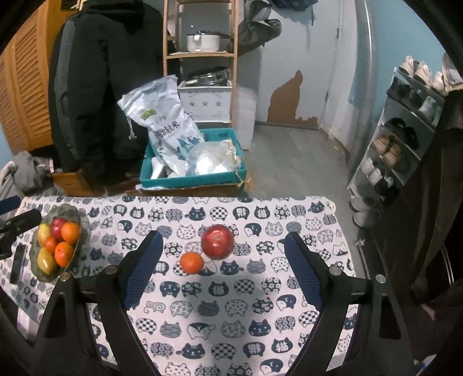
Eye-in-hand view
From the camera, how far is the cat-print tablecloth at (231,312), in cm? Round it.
27 cm
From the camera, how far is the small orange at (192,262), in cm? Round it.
31 cm
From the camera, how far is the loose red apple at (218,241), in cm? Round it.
33 cm
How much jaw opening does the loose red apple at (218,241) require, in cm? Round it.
7 cm
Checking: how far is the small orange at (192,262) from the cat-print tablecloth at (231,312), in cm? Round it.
12 cm
